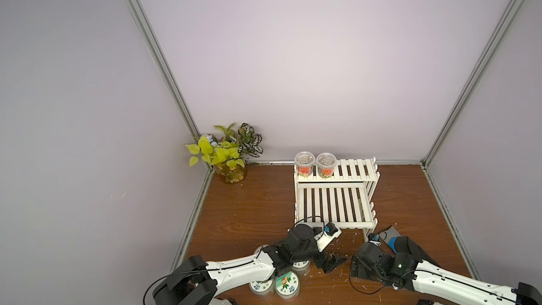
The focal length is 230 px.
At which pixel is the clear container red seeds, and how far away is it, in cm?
(305, 160), 76.8 cm
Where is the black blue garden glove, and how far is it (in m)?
(403, 245), 0.923 m
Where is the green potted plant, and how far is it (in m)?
(228, 153), 0.978 m
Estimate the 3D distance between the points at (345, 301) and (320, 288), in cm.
9.6
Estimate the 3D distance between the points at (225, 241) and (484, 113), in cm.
124.7
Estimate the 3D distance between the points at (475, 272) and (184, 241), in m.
1.225
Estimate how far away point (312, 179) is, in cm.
79.7
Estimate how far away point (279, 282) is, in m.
0.766
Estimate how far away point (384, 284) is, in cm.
58.9
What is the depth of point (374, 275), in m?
0.660
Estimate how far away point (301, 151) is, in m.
0.785
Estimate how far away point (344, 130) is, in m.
1.105
